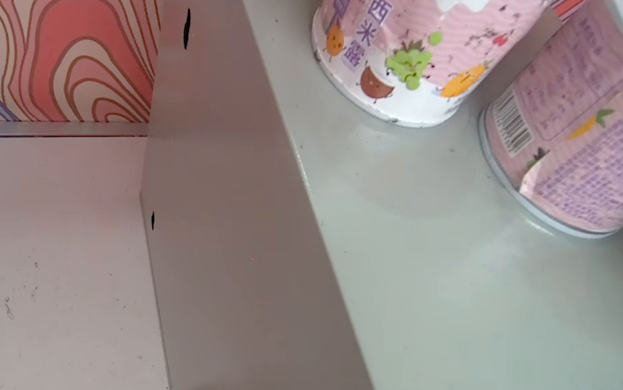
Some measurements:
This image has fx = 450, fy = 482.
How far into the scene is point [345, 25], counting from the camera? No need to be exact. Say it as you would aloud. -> One hundred ninety millimetres.
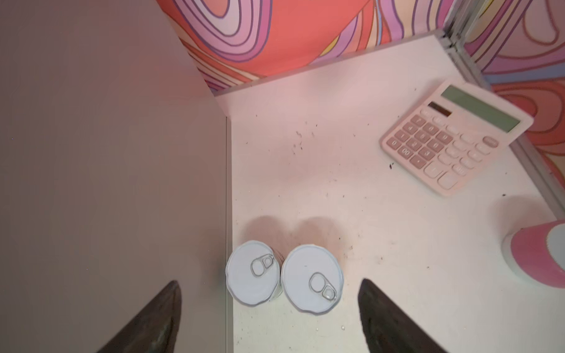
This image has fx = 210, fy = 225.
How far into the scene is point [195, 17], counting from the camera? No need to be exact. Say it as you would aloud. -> Three hundred ninety-two millimetres.
